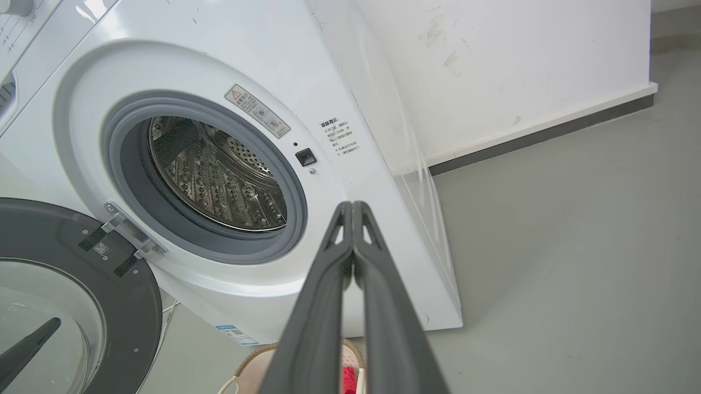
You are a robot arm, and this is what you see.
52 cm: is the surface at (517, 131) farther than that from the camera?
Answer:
Yes
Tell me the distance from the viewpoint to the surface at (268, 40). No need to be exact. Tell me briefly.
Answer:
The camera depth at the surface at (268, 40) is 27 cm.
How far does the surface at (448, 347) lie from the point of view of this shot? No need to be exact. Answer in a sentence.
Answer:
The distance from the camera to the surface at (448, 347) is 55 cm.
